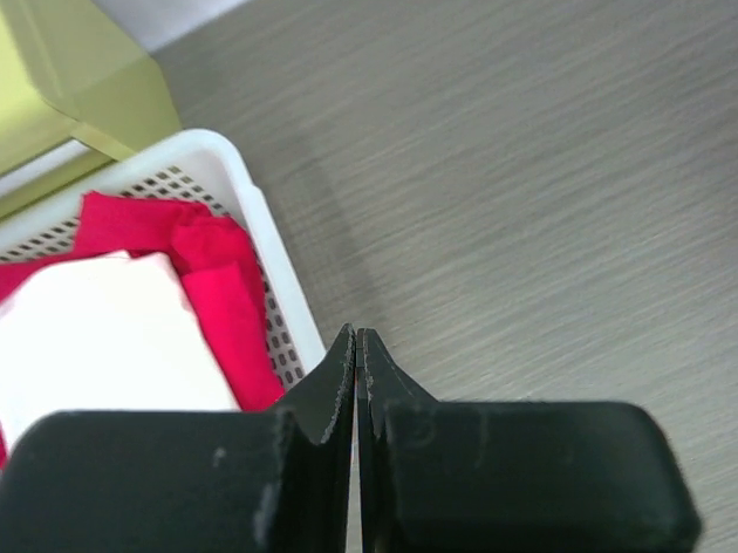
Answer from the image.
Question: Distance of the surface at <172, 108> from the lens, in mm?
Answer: Roughly 437 mm.

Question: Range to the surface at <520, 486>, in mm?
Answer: That's 31 mm.

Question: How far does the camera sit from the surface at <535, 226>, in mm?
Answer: Around 372 mm.

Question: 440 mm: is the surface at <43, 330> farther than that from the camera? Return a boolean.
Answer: false

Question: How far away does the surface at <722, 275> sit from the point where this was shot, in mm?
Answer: About 343 mm from the camera.

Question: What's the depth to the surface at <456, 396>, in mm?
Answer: Looks like 364 mm.

